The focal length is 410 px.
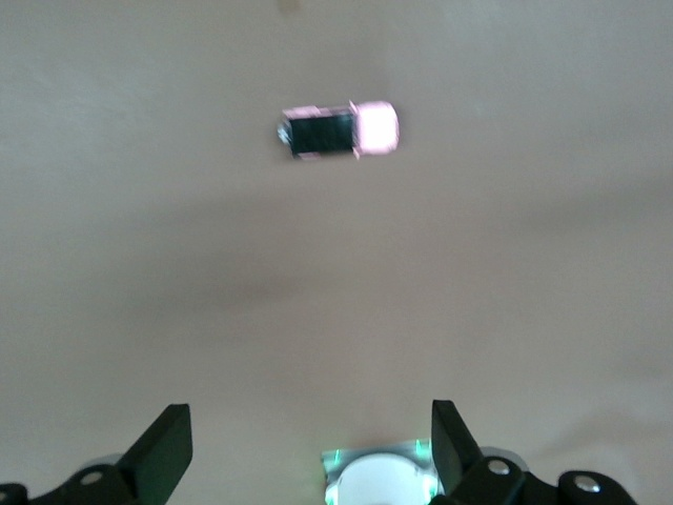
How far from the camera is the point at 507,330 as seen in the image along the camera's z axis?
57.3 cm

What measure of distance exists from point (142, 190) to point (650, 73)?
23.99 inches

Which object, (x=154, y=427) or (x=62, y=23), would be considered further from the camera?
(x=62, y=23)

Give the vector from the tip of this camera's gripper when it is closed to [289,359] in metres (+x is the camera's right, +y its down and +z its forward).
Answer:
(-0.062, 0.086, 0.429)

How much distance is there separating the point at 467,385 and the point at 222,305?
1.238 ft

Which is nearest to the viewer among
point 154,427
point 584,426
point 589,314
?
point 154,427

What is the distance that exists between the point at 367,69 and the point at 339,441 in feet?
1.77

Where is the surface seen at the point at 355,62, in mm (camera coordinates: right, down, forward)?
(18, -218, 455)

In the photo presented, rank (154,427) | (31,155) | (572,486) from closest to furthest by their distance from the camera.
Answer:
1. (572,486)
2. (154,427)
3. (31,155)

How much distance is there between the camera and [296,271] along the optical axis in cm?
54.5

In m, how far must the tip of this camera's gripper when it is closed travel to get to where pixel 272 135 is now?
0.39

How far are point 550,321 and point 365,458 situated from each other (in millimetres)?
352

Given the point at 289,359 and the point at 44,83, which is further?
the point at 289,359

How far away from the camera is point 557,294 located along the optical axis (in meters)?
0.55

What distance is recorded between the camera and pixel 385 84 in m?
0.46

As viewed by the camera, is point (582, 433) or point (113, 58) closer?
point (113, 58)

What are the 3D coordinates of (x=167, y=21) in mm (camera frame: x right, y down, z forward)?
(-188, -257, 441)

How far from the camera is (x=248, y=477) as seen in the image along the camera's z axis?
67.9 cm

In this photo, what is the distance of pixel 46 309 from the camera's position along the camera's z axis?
0.57m

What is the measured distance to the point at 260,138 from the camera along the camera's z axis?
1.589ft

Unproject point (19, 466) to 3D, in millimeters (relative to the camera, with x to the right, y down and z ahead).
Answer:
(-526, 344, 666)

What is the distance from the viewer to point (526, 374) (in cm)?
59.9

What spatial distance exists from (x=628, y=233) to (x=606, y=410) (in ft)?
0.95

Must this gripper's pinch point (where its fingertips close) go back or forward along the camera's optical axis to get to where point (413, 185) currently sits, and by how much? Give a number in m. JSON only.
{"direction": "forward", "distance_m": 0.338}

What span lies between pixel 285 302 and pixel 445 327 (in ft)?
0.74

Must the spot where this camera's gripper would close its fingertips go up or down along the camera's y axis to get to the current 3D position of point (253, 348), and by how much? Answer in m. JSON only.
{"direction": "down", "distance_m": 0.070}

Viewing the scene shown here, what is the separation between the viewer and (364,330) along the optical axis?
0.57 metres
